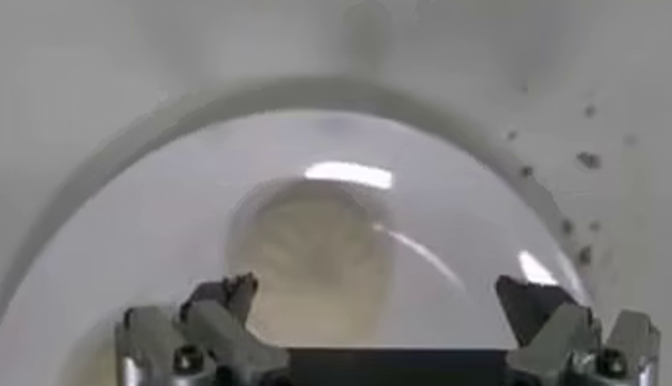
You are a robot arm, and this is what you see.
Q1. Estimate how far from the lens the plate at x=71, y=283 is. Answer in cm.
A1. 30.4 centimeters

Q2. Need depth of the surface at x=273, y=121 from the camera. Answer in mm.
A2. 320 millimeters

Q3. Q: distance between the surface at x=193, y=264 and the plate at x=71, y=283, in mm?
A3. 57 millimeters

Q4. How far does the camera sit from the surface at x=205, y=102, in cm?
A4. 33.5 centimeters

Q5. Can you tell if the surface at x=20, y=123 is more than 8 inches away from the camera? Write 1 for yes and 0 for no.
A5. 1

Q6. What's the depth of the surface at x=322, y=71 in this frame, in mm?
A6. 345 millimeters

